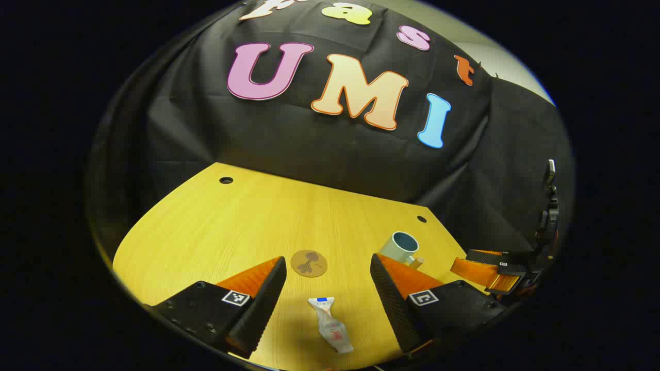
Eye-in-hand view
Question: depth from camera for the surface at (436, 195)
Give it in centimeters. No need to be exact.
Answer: roughly 78 centimeters

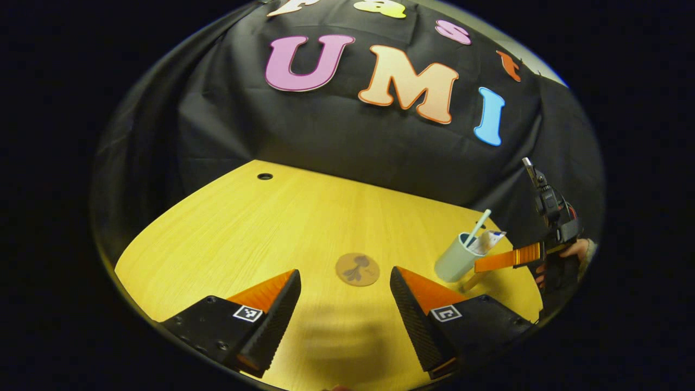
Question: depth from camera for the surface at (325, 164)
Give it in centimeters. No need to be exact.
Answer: roughly 61 centimeters

